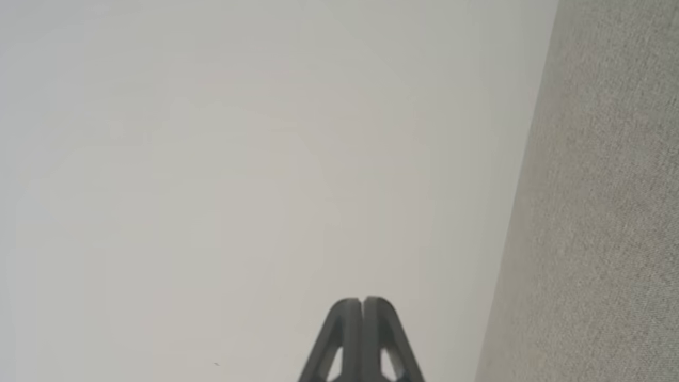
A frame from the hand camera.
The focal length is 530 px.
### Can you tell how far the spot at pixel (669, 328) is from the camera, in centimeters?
19.2 centimetres

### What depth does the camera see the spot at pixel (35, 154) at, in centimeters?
51.5 centimetres

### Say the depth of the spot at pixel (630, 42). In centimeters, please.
23.4 centimetres

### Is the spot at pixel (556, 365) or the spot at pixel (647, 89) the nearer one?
the spot at pixel (647, 89)

